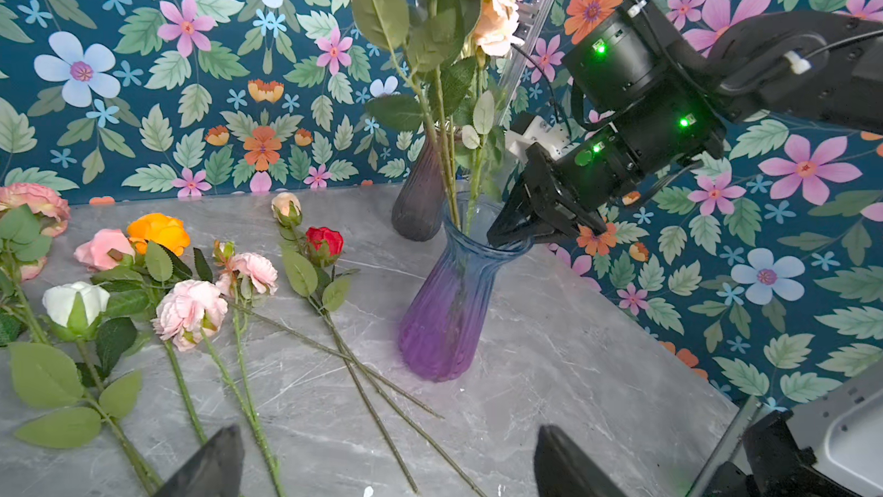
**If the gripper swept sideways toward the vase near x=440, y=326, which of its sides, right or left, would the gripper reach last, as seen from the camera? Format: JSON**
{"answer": "right"}

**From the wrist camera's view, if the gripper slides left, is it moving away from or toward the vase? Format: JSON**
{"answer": "away from"}

